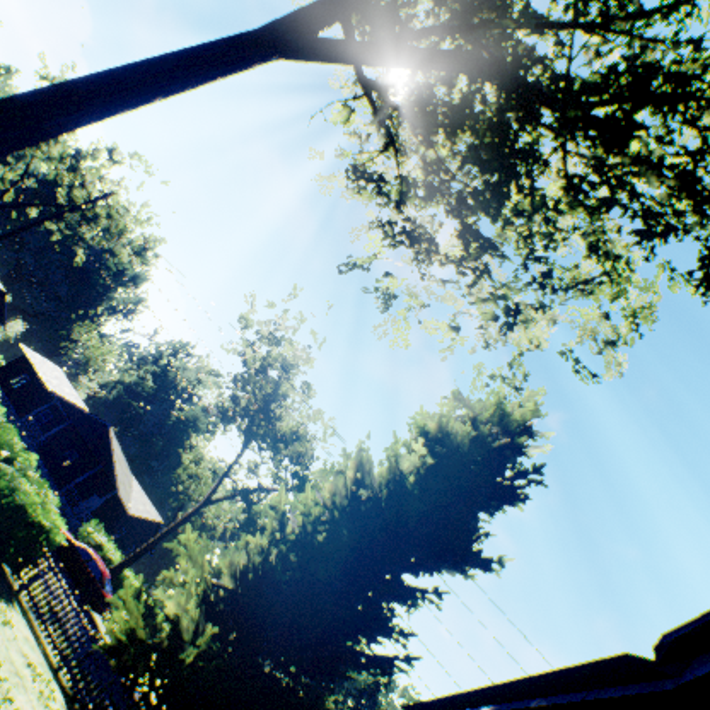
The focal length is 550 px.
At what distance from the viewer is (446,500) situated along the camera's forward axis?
15799 mm

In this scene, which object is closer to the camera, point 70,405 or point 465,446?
point 465,446

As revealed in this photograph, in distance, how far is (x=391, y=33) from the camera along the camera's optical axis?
344 inches

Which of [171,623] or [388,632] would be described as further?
[388,632]

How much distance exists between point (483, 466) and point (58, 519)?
1308 centimetres

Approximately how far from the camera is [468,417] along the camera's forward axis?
60.1 feet

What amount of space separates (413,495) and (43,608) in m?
11.0

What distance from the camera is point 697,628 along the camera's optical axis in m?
2.16

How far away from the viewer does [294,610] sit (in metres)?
13.3

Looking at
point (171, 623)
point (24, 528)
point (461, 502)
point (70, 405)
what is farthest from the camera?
point (70, 405)

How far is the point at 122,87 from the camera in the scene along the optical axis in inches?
253

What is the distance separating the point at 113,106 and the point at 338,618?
12.5 metres

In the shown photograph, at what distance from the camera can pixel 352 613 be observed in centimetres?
1309

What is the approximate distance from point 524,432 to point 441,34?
13251 mm

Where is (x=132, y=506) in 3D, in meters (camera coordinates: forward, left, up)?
(44.51, 18.90, -12.77)

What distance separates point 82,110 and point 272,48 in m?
3.04

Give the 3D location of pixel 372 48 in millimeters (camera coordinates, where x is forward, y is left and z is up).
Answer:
(8572, -250, 4793)

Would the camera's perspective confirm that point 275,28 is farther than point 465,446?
No

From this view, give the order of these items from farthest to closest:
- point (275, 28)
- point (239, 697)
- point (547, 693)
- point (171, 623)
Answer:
point (239, 697) → point (171, 623) → point (275, 28) → point (547, 693)

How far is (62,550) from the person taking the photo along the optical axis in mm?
25784

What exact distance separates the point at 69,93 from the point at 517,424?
16337 mm

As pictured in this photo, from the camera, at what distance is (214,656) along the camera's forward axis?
11.9 m

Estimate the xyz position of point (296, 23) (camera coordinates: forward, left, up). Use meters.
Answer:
(8.26, 0.92, 5.08)
